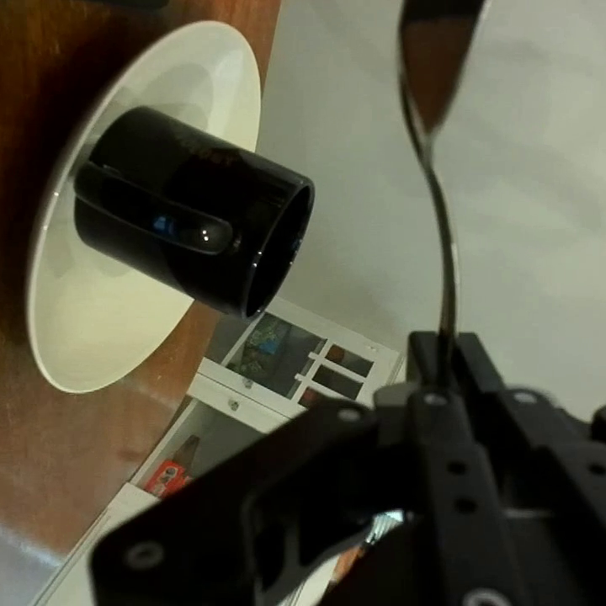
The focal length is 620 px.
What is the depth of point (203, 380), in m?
2.264
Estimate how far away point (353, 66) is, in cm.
183.2
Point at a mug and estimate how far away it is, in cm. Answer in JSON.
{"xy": [194, 209], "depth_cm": 26.4}
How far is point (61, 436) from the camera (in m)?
0.415
